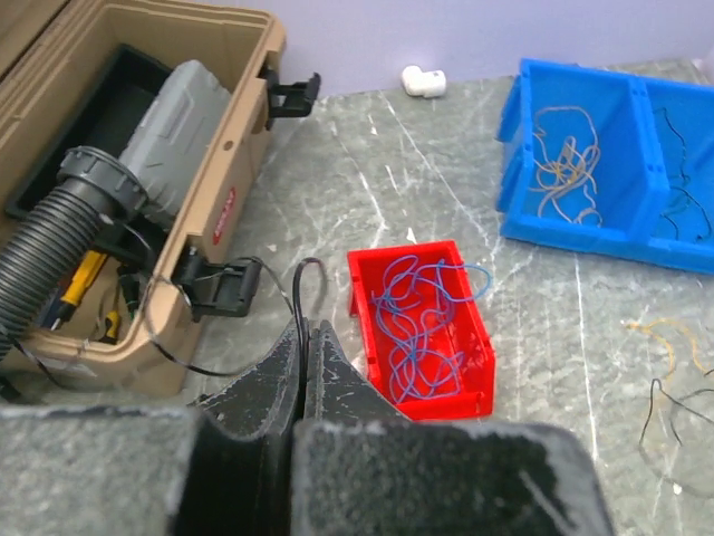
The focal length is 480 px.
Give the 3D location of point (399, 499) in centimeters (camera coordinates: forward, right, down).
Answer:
(3.1, 0.3, 1.5)

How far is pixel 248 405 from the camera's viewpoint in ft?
0.261

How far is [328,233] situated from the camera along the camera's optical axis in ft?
2.034

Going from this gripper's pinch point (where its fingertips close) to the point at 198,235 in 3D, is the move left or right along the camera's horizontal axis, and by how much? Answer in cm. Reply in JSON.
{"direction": "left", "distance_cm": 12.1}

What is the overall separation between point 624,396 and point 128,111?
0.666 m

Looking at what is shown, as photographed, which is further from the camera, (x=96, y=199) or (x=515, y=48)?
(x=515, y=48)

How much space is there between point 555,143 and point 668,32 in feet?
1.111

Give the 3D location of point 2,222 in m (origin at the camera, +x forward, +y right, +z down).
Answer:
(0.456, -0.351, -0.045)

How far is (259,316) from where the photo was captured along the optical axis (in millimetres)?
552

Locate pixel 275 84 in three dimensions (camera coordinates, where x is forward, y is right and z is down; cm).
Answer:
(55.4, -9.5, -21.3)

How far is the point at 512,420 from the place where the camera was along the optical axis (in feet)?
1.680

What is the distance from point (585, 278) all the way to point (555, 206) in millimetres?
108

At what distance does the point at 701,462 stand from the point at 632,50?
670 mm

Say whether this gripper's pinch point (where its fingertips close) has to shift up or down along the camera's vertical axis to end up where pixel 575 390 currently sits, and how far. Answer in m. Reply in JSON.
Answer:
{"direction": "down", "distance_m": 0.115}

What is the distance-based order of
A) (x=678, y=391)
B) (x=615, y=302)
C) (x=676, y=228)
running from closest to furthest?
(x=678, y=391) → (x=615, y=302) → (x=676, y=228)

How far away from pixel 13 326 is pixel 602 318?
0.592 meters

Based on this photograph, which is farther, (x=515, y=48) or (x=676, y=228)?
(x=515, y=48)

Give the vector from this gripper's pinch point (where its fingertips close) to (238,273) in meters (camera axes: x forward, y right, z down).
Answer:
(0.270, -0.091, -0.014)

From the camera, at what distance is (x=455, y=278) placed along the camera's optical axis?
51.3 cm

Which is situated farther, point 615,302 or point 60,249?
point 615,302

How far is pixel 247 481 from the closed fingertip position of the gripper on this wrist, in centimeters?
10.0

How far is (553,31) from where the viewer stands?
76.9cm

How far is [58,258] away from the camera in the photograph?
0.335m

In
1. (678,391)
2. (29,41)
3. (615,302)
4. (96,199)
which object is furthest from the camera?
(615,302)

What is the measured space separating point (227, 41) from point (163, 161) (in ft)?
0.643

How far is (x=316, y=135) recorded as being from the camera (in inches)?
28.05

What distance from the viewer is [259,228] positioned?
616mm
